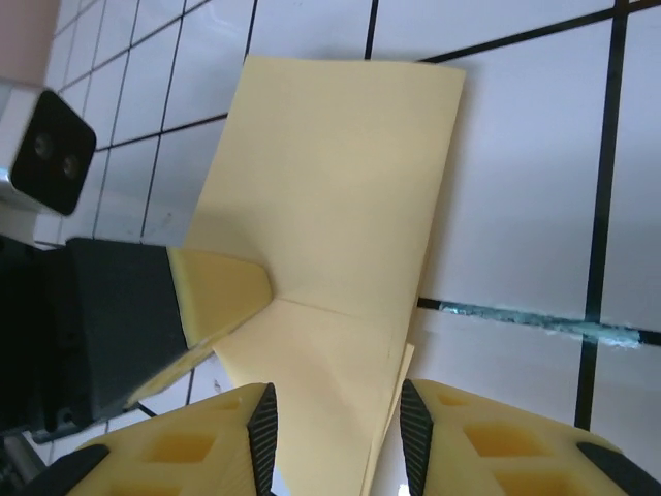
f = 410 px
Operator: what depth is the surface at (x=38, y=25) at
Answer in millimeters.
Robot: Its depth is about 617 mm.
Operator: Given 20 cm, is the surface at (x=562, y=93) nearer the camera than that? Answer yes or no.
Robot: yes
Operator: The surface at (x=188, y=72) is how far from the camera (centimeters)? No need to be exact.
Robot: It's roughly 31 cm from the lens.
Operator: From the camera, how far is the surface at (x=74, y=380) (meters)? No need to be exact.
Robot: It's about 0.13 m away.
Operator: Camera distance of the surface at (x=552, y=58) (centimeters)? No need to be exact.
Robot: Around 14 cm.
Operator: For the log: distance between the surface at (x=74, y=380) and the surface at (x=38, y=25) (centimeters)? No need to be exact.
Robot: It comes to 72 cm.
